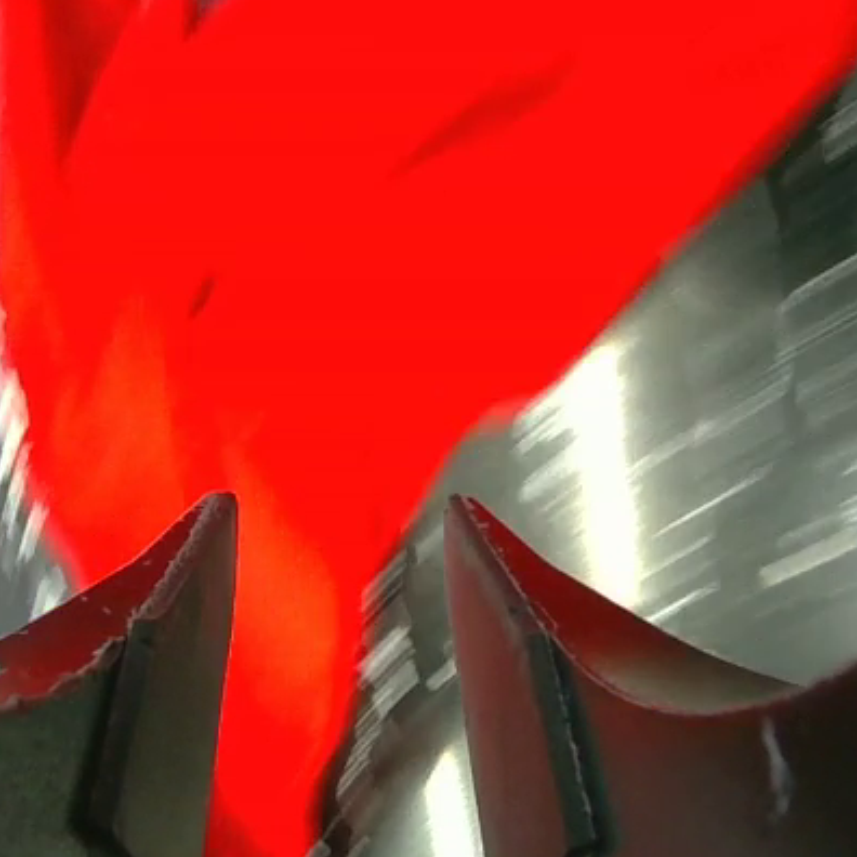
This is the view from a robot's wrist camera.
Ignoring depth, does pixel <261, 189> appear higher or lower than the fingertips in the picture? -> higher
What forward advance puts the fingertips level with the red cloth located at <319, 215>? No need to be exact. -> 13 centimetres
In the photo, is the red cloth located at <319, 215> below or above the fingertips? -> above
